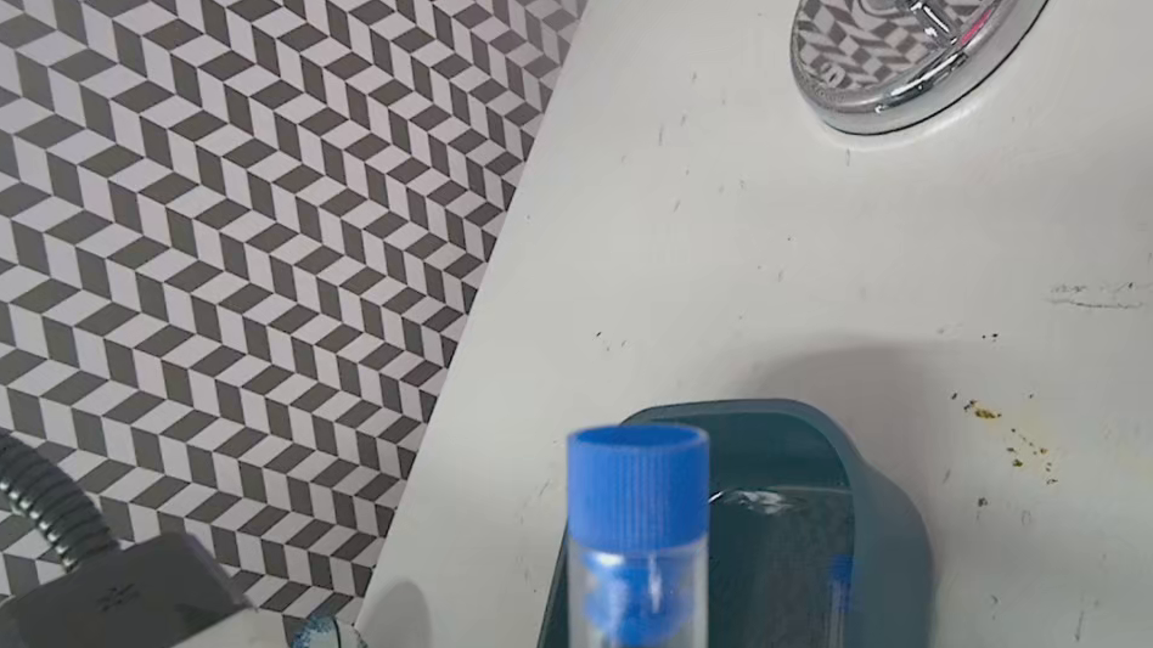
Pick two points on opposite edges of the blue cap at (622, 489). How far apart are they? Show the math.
Actual size ≈ 1.4 cm
Edge pixels: (568, 491), (708, 486)
Apparent size = √((708 − 568)² + (491 − 486)²) = 140 px
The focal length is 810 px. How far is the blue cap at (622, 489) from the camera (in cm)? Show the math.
Depth = focal length × actual size ÷ apparent size = 810 × 1.4 ÷ 140 = 8.1 cm
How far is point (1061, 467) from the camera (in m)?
0.282
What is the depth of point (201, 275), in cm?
61.3
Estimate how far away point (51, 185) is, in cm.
55.6
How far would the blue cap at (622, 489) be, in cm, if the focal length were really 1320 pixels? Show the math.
Depth = focal length × actual size ÷ apparent size = 1320 × 1.4 ÷ 140 = 13.2 cm
